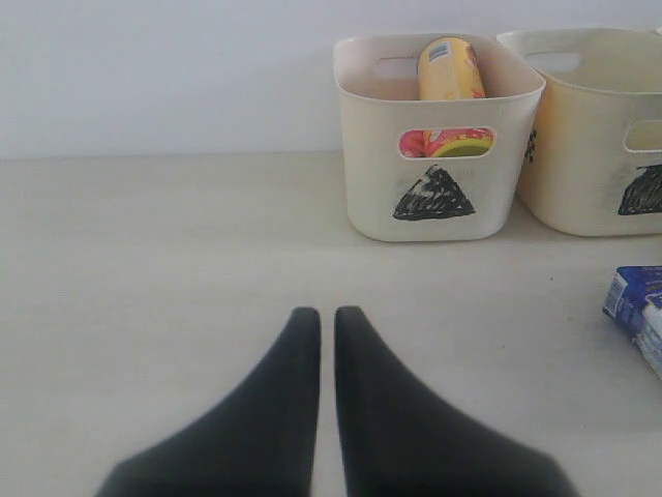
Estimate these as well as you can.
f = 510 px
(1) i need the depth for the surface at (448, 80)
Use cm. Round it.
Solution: 52 centimetres
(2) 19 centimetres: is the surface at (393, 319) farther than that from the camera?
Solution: yes
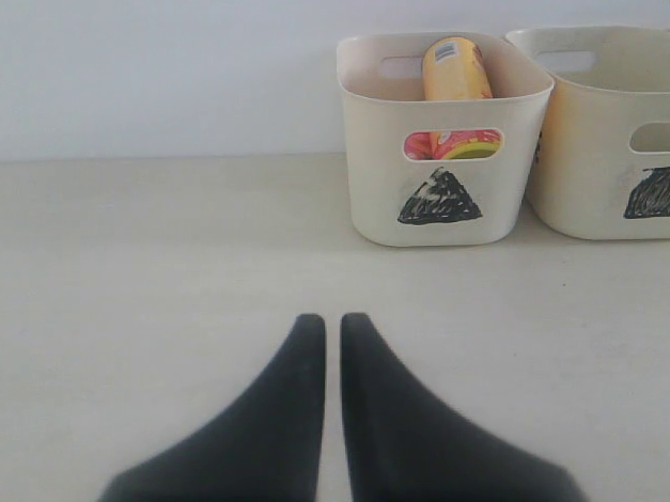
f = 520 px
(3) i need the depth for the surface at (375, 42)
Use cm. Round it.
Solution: 60 centimetres
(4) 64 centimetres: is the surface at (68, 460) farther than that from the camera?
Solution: no
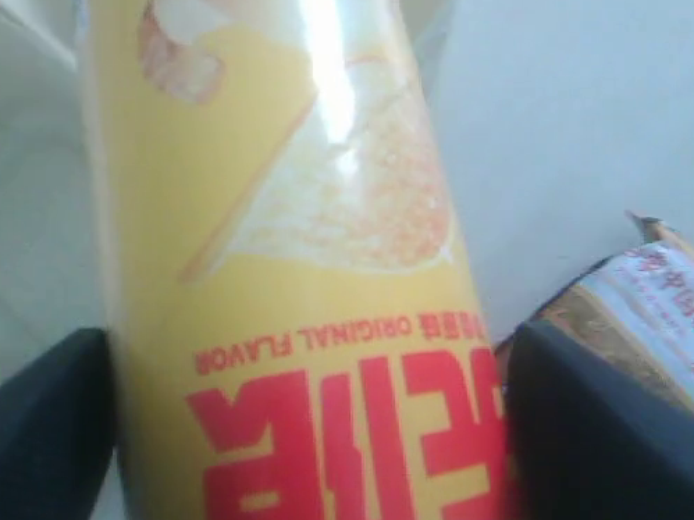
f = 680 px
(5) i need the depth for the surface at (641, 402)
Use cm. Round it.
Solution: 9 centimetres
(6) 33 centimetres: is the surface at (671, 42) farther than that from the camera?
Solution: yes
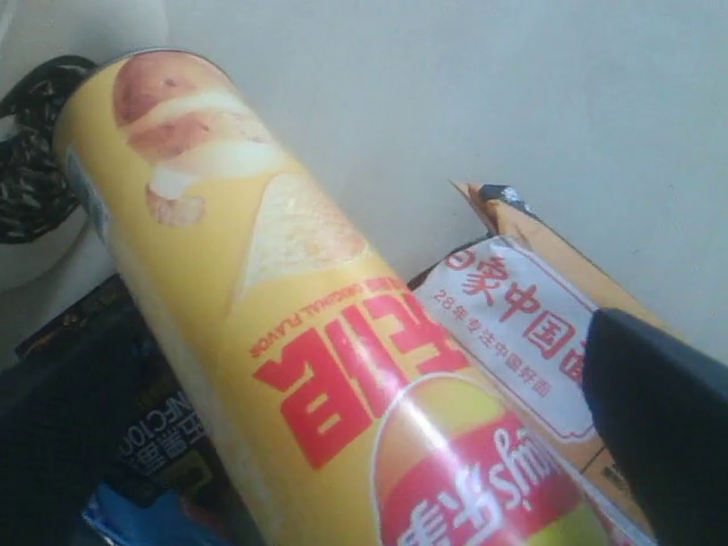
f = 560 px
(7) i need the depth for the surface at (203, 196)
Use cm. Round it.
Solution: 15 centimetres
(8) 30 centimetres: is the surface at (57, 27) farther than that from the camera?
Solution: no
